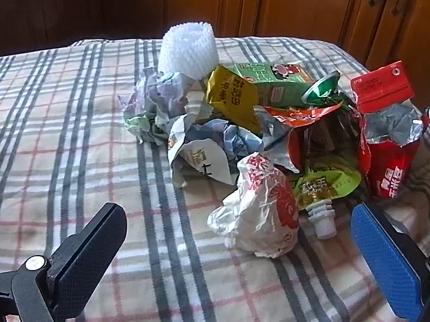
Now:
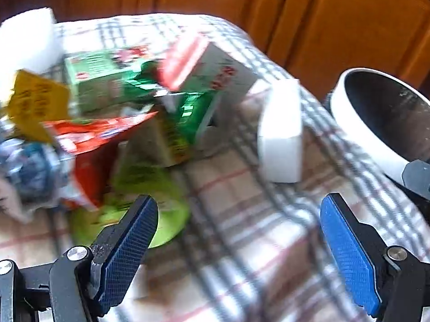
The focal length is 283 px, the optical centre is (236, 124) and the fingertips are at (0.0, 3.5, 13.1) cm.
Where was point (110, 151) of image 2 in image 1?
[303, 132]
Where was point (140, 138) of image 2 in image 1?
[314, 128]
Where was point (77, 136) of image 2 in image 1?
[285, 117]
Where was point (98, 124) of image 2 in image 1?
[291, 112]
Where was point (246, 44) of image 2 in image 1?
[361, 66]
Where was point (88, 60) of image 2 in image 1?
[252, 68]
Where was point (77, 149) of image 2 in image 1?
[292, 125]
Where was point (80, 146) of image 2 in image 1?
[292, 123]
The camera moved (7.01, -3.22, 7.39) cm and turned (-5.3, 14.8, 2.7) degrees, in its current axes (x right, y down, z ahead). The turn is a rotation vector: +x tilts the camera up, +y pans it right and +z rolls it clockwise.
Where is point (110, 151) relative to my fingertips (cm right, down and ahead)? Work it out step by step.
Same point in image 1: (303, 132)
Lens distortion: too large to triangulate
Depth ≈ 15.6 cm
Right of the camera ≈ -7.5 cm
Down from the camera ≈ 1.6 cm
From the fingertips = (right, down, depth) - fingertips = (-7.5, 1.6, 15.6) - (0.0, 3.5, 13.1) = (-7.5, -1.9, 2.5) cm
Between the fingers? no
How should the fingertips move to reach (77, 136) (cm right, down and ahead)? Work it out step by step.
Same point in image 1: (285, 117)
Lens distortion: too large to triangulate
Depth ≈ 13.5 cm
Right of the camera ≈ -8.6 cm
Down from the camera ≈ 0.7 cm
From the fingertips = (right, down, depth) - fingertips = (-8.6, 0.7, 13.5) - (0.0, 3.5, 13.1) = (-8.6, -2.8, 0.4) cm
Between the fingers? no
